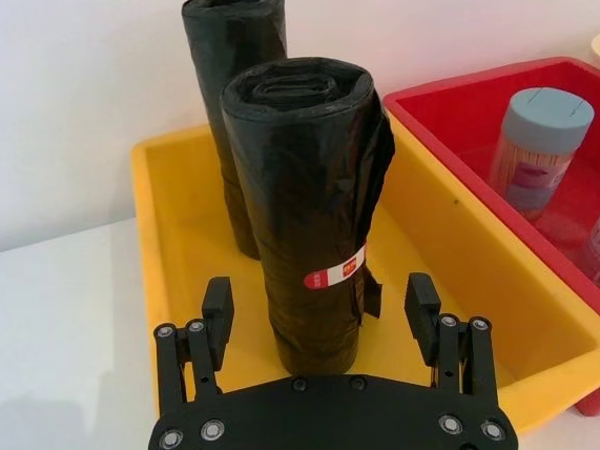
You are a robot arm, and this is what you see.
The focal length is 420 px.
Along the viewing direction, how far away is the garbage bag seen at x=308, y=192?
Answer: The garbage bag seen at x=308, y=192 sits about 133 mm away.
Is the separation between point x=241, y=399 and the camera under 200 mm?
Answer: Yes.
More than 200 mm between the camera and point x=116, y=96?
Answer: Yes.
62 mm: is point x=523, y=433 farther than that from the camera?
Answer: Yes.
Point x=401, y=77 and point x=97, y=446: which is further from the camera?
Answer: That would be point x=401, y=77.
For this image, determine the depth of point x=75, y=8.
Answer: Somewhere near 241 mm.
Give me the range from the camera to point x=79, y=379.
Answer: That's 239 mm.
